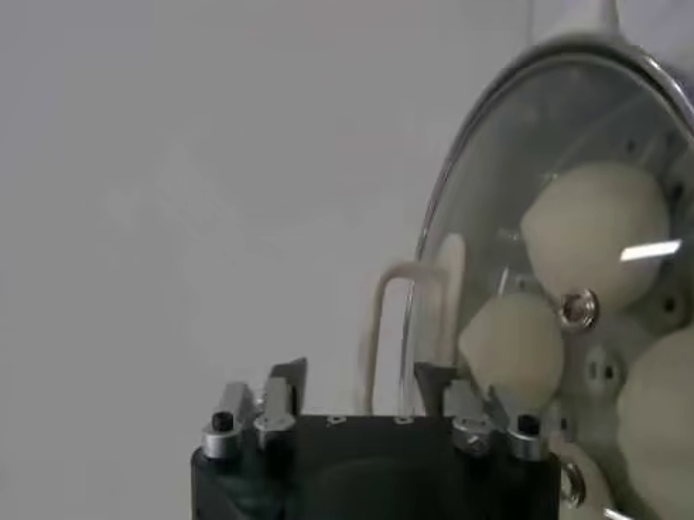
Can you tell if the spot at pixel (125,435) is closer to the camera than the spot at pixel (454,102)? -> Yes.
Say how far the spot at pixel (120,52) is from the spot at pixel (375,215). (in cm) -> They're about 39.3 centimeters apart.
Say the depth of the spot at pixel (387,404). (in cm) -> I'd estimate 60.2 centimeters.
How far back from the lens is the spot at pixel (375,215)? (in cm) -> That's 63.3 centimeters.
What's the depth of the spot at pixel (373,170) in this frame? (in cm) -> About 64.1 centimeters.
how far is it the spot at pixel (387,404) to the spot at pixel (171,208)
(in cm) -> 37.4 centimeters or so.
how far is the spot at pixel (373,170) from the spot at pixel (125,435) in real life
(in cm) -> I get 45.9 centimeters.
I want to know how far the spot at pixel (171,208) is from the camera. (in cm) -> I'd estimate 58.6 centimeters.
